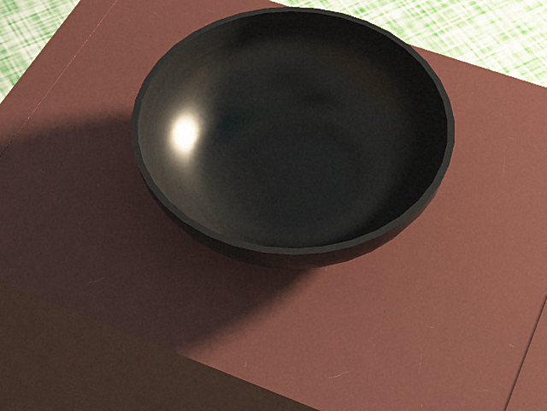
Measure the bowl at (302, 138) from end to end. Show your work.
Actual span ~ 13.6 cm
Edges: (132, 138), (454, 138)
Span in the image = 454 - 132 = 322 px
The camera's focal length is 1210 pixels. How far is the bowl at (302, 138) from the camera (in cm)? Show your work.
Distance = focal length * actual span / span in the image = 1210 * 13.6 / 322 = 51.1 cm
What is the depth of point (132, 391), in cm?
54.7
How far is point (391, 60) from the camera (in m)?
0.551
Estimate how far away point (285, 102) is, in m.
0.569
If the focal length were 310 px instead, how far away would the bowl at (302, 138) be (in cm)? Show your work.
Distance = focal length * actual span / span in the image = 310 * 13.6 / 322 = 13.1 cm
